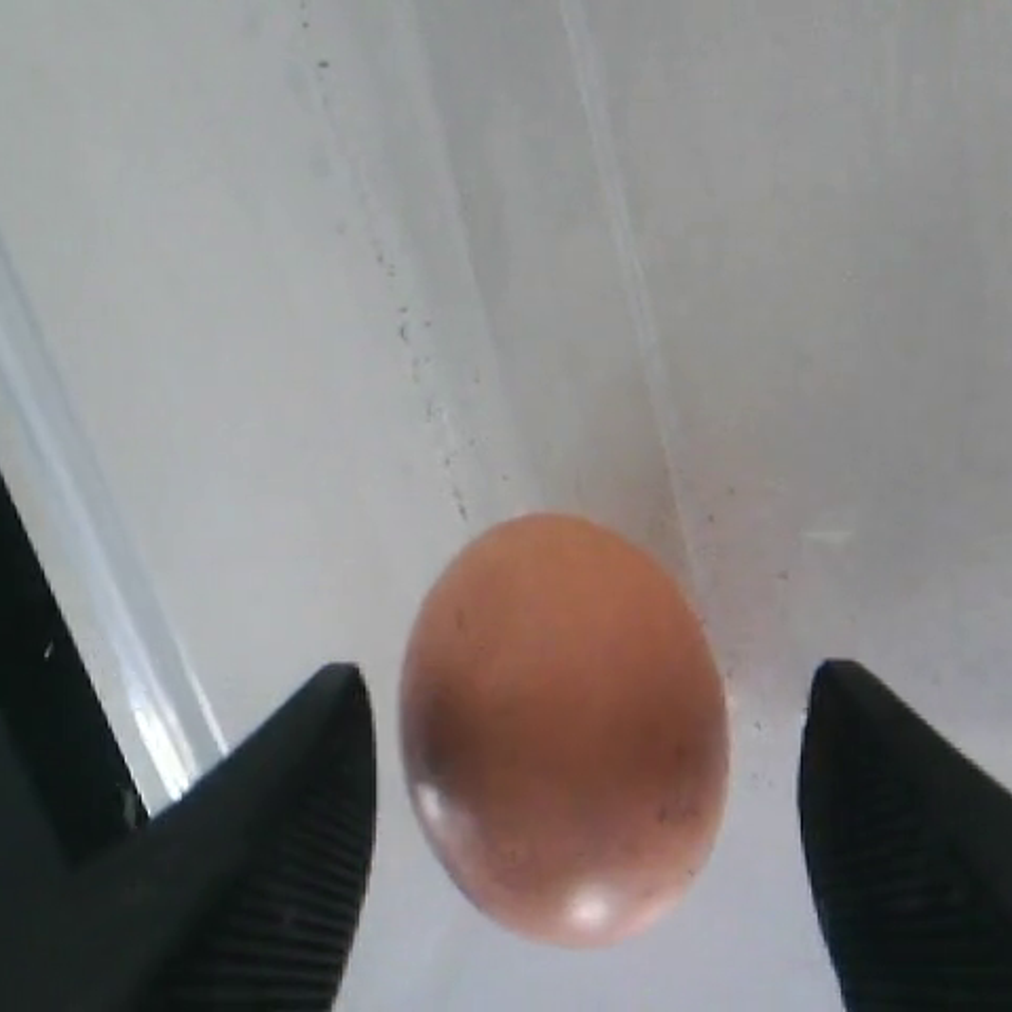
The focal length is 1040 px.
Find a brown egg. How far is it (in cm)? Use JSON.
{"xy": [569, 753], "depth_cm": 11.5}
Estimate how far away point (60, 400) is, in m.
0.186
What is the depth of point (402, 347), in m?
0.152
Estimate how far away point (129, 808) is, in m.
0.237
